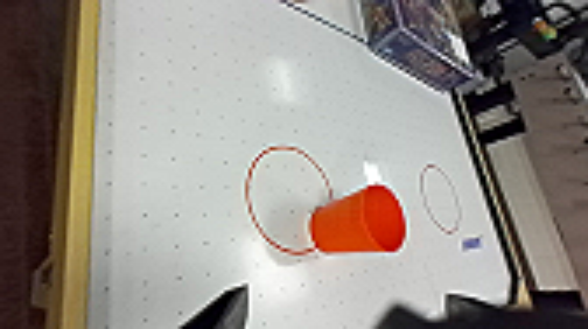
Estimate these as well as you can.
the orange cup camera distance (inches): 12.2
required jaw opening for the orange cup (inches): 2.2
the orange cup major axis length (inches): 4.0
